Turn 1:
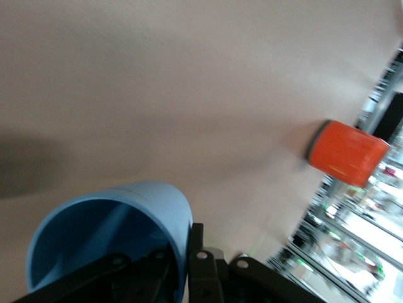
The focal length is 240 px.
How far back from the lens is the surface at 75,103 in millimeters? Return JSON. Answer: {"value_mm": 237}
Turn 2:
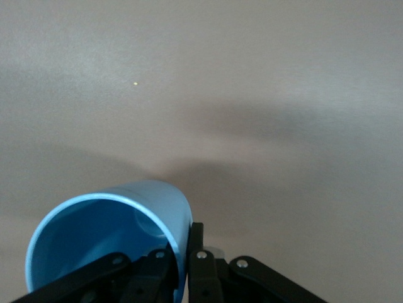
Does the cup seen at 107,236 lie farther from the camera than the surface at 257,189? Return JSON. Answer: {"value": false}
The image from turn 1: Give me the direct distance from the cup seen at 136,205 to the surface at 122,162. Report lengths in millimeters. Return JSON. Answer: {"value_mm": 203}
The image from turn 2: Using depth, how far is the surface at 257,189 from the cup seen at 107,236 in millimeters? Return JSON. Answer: {"value_mm": 143}
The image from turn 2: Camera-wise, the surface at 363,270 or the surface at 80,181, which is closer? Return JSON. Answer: {"value": "surface at 80,181"}
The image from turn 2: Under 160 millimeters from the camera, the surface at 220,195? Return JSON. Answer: {"value": false}
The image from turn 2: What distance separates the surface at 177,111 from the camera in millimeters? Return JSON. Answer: {"value_mm": 224}
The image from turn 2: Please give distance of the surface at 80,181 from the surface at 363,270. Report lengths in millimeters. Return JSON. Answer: {"value_mm": 319}
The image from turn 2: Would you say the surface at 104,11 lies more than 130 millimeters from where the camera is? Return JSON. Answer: {"value": true}
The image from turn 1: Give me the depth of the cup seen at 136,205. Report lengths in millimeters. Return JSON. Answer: {"value_mm": 122}
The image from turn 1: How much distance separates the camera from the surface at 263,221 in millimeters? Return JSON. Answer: {"value_mm": 898}
